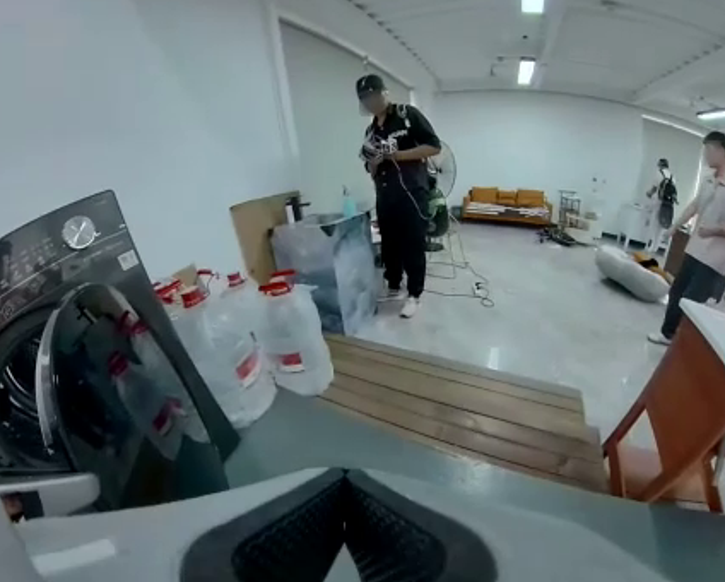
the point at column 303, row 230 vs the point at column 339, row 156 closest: the point at column 303, row 230
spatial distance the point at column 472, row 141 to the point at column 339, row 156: 3.56 metres
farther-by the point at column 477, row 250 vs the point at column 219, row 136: 2.17 metres
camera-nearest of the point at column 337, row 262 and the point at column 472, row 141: the point at column 337, row 262
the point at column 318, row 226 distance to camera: 1.44 metres
